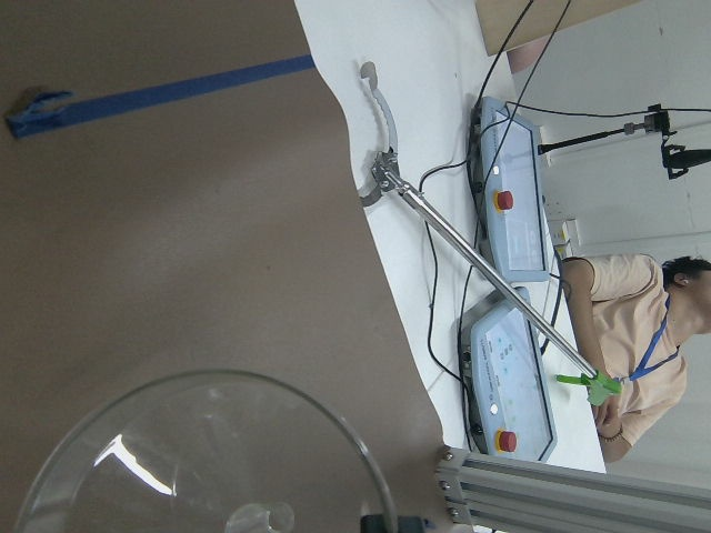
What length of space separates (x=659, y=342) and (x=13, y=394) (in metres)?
1.710

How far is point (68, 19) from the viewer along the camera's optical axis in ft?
0.851

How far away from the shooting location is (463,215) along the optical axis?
2.591ft

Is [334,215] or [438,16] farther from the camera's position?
[438,16]

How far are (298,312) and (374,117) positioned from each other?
35.1cm

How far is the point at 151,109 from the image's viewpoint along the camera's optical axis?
290mm

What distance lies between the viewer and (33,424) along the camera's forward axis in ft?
0.762

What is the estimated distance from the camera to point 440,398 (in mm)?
689

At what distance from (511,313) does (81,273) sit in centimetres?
68.5

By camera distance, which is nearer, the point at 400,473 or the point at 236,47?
the point at 236,47

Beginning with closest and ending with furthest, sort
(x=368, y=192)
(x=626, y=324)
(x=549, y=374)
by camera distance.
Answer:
(x=368, y=192)
(x=549, y=374)
(x=626, y=324)

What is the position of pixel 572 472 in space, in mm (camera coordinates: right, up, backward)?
(177, -167, -421)

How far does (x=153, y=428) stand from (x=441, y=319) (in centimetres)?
51.7

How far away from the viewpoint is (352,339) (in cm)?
40.3

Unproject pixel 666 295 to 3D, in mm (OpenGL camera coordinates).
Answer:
(938, -82, -1556)

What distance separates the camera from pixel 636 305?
4.839ft

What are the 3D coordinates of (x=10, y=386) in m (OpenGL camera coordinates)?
(-0.152, -0.052, -0.226)

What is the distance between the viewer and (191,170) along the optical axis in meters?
0.307

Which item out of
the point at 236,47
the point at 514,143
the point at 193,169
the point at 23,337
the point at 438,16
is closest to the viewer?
the point at 23,337

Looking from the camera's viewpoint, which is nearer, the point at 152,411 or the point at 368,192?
the point at 152,411

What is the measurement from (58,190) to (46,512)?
14.7cm

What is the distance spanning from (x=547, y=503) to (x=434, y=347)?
291mm

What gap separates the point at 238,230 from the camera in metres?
0.329
